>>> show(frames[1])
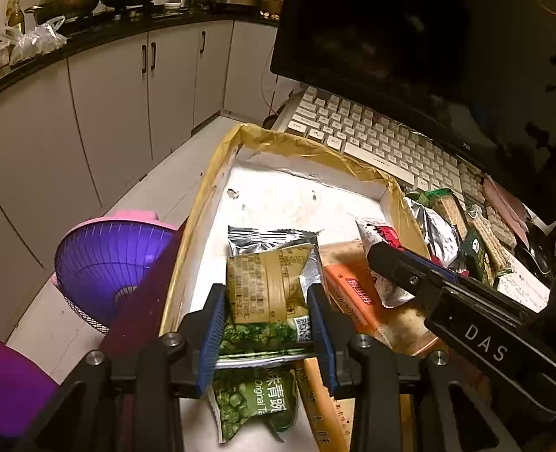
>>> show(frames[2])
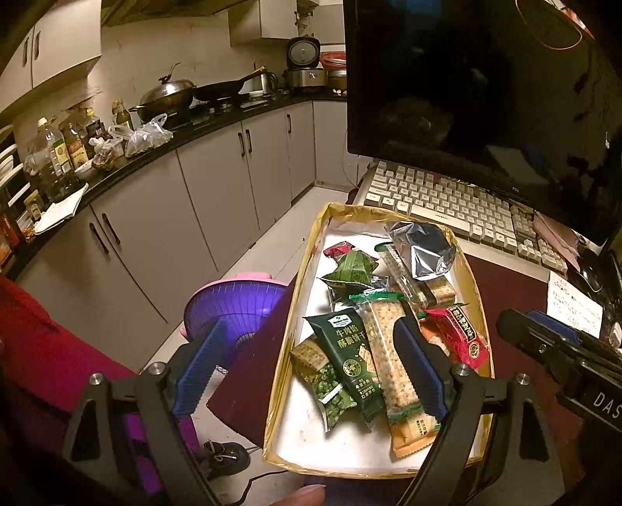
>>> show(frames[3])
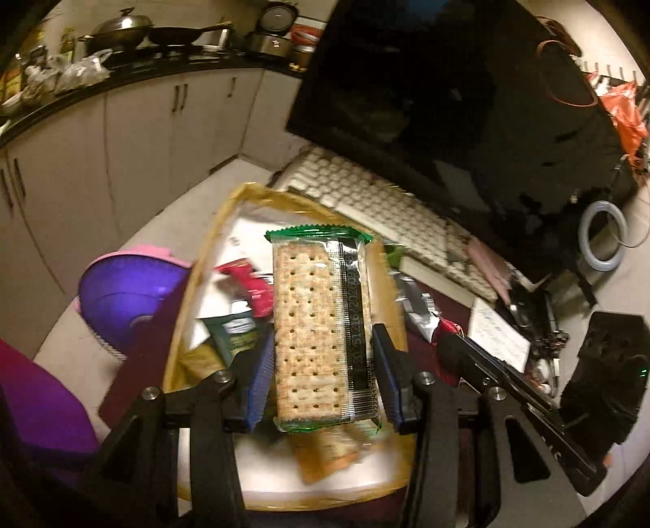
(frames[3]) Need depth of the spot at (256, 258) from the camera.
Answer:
about 25cm
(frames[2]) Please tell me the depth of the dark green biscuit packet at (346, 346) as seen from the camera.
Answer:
about 17cm
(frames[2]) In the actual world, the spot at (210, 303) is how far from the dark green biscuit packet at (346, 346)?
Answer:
about 36cm
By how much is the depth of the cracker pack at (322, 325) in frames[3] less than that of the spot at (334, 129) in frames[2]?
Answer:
137cm
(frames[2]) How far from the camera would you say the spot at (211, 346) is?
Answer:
about 9cm
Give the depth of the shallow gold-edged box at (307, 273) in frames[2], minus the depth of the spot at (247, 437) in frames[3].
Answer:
9cm
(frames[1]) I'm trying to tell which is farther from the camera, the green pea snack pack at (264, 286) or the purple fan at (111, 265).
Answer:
the purple fan
